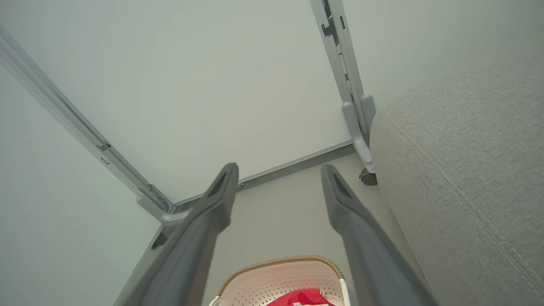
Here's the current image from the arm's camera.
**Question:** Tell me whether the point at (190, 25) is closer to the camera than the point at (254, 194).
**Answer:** yes

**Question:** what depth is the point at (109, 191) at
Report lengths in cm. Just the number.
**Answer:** 79.3

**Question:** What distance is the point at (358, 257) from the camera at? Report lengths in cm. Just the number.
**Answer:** 6.6

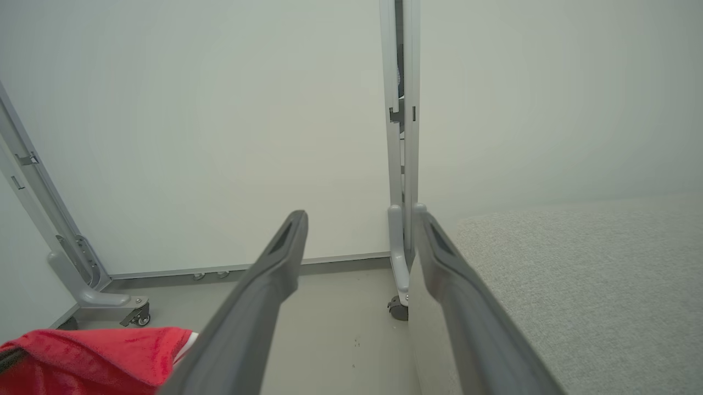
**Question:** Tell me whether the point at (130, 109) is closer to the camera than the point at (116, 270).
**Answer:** yes

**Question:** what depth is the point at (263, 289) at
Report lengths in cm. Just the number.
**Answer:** 7.4

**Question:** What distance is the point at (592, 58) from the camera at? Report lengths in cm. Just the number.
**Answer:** 59.5

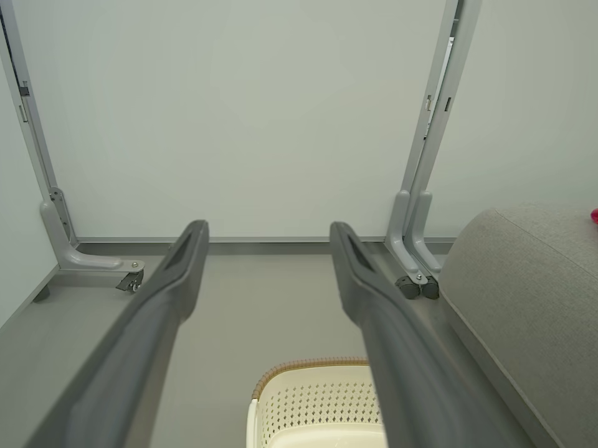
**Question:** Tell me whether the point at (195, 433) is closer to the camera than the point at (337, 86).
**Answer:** yes

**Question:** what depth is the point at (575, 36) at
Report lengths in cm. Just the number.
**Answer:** 77.3

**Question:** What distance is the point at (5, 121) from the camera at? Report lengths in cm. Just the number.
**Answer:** 49.6

